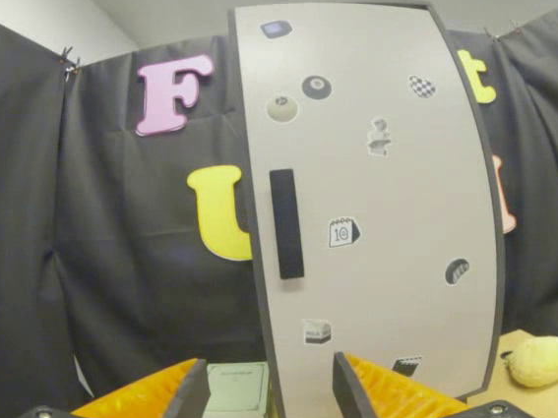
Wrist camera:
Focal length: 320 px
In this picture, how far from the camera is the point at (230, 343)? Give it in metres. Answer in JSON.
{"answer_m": 0.910}
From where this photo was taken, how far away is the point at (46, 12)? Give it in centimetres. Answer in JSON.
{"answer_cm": 111.5}
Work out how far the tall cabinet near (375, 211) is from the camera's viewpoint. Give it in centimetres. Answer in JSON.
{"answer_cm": 45.2}
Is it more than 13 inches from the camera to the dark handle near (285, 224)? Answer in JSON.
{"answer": true}
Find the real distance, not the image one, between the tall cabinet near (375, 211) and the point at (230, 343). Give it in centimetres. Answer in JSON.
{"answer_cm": 72.8}
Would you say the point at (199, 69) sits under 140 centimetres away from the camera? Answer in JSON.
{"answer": true}
